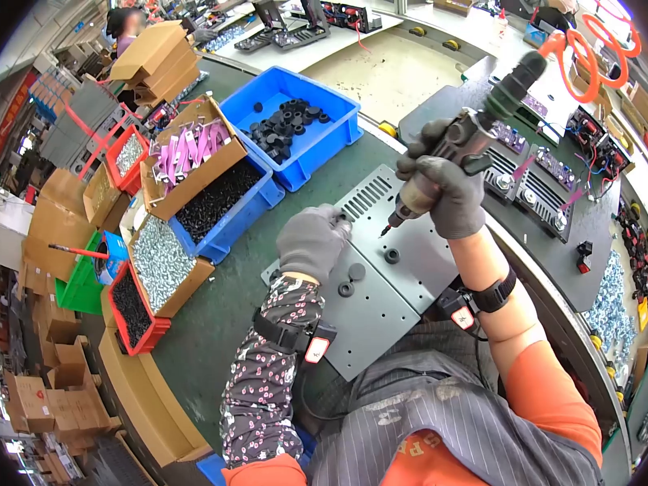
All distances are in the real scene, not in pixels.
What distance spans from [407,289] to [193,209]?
42.3cm

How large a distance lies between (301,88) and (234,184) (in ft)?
0.899

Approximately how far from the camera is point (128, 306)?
44.3 centimetres

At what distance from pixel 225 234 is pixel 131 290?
0.310 metres

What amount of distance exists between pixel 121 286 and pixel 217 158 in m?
0.400

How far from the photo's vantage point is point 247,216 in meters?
0.432

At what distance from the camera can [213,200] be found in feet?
1.525

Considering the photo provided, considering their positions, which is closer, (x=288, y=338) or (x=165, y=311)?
(x=288, y=338)

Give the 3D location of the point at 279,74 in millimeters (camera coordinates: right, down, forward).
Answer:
(-111, -419, 508)

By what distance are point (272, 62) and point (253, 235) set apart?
0.632 metres

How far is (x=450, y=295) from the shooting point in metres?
0.281

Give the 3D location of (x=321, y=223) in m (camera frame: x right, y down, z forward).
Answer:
(-0.003, -0.025, 0.323)

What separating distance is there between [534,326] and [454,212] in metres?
0.217

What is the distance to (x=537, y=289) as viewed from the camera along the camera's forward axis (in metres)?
0.349

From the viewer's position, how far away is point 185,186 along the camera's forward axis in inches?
15.07

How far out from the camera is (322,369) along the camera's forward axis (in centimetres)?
36.6

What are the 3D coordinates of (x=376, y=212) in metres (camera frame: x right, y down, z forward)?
(0.087, -0.050, 0.409)

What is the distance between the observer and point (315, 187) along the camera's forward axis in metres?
0.461

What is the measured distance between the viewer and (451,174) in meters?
0.188

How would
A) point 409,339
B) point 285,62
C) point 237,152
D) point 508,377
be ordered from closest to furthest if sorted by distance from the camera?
point 508,377, point 237,152, point 409,339, point 285,62

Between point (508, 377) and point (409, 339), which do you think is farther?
point (409, 339)

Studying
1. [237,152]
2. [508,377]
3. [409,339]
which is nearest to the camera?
[508,377]

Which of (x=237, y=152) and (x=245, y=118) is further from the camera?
(x=245, y=118)
